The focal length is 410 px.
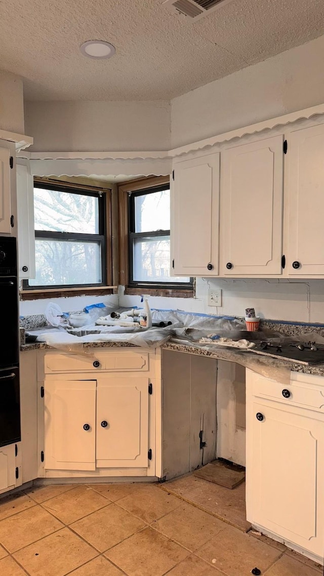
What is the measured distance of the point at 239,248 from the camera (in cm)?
232

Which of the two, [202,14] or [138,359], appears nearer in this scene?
[202,14]

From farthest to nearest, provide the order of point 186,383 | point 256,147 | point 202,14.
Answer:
point 186,383 → point 256,147 → point 202,14

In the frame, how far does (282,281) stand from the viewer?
2428mm

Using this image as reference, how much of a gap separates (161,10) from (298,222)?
46.2 inches

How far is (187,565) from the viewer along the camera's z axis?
1852 millimetres

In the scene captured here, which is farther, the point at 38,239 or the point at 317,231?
the point at 38,239

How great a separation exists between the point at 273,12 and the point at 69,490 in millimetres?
2798

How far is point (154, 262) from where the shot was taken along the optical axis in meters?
3.36

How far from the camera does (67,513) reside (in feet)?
7.35

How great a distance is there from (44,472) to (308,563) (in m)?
1.56

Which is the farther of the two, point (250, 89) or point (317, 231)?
point (250, 89)

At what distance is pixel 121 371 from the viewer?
8.18 ft

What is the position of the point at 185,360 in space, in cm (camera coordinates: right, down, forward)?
(15, 47, 265)

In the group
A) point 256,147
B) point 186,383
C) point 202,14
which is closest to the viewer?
point 202,14

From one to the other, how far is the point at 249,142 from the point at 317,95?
0.40 metres

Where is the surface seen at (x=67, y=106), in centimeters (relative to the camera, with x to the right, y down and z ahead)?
(-65, -125, 278)

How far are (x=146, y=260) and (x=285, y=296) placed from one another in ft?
4.45

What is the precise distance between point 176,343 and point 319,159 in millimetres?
1232

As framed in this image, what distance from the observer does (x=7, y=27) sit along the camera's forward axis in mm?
1918

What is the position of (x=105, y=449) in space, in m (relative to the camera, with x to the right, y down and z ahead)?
(-0.35, 1.00, 2.50)

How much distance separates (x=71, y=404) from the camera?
2496 millimetres

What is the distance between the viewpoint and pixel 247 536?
204 cm
